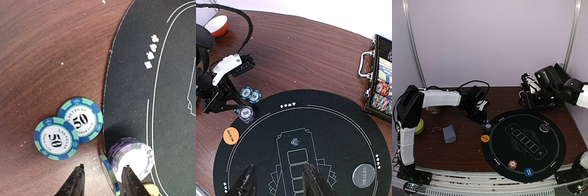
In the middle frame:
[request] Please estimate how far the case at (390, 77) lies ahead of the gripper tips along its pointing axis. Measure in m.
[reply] Approx. 0.245 m.
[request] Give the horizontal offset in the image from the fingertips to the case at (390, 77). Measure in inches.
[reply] Close to 13.0 in right.
